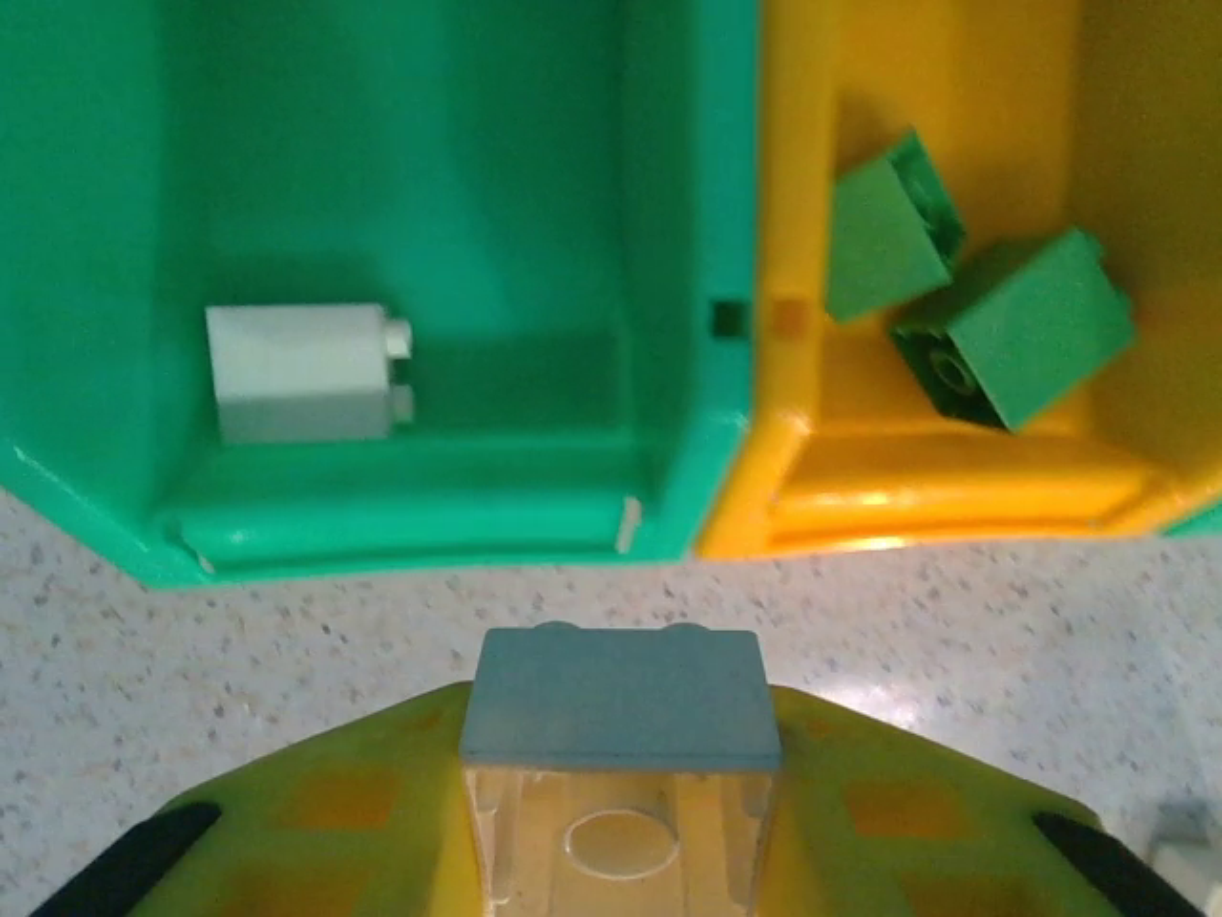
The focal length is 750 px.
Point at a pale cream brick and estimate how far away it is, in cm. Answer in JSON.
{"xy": [621, 698], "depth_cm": 8.3}
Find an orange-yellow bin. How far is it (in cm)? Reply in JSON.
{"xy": [917, 505], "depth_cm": 16.6}
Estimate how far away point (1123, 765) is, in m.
0.24
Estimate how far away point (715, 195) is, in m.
0.11
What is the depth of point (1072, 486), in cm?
16.9
